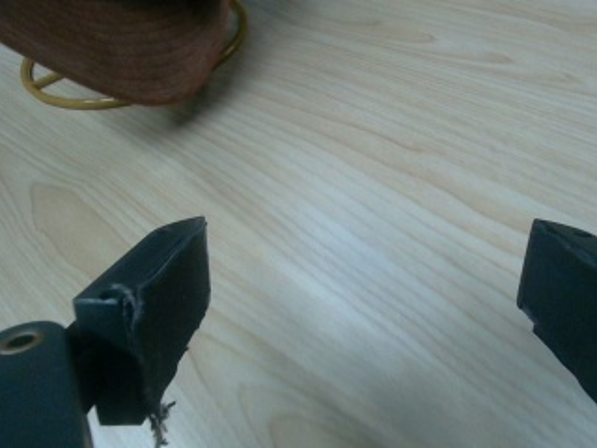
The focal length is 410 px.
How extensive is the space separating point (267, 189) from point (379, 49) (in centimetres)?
13.4

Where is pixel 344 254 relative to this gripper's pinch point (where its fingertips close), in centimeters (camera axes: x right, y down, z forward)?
(0.3, 0.6, 5.1)

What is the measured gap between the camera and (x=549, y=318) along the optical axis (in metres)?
0.084

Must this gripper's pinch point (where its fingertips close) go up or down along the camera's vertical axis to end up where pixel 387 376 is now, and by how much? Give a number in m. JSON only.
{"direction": "down", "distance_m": 0.043}

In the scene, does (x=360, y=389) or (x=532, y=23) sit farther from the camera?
(x=532, y=23)

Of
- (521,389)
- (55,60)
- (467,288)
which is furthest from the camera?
(55,60)

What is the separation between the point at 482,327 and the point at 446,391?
2.6 cm

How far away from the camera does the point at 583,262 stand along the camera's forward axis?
0.073 m

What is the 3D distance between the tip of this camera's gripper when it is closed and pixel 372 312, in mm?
43

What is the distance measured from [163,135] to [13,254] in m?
0.091

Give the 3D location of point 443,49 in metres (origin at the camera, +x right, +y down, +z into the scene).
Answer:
(0.091, -0.109, 0.247)

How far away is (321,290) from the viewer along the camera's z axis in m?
0.154

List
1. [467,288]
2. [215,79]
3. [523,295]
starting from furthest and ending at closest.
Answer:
[215,79]
[467,288]
[523,295]

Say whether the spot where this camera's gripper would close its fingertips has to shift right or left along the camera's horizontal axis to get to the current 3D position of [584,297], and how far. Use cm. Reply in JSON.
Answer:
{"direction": "right", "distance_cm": 3.8}

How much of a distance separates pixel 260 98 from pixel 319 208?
9.5cm

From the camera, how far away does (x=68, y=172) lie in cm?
21.8

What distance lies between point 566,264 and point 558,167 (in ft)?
0.399

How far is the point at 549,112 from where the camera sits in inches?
7.80

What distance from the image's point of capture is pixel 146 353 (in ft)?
0.229

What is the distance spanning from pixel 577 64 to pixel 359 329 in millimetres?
204

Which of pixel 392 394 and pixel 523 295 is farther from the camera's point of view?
pixel 392 394

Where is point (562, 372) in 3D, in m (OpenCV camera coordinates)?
(0.084, 0.047, 0.123)

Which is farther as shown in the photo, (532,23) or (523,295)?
(532,23)

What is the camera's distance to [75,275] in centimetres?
17.4

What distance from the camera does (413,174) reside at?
18.5 centimetres

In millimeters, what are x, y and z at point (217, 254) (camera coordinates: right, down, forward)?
(-33, 13, 171)

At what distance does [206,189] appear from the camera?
0.645 feet
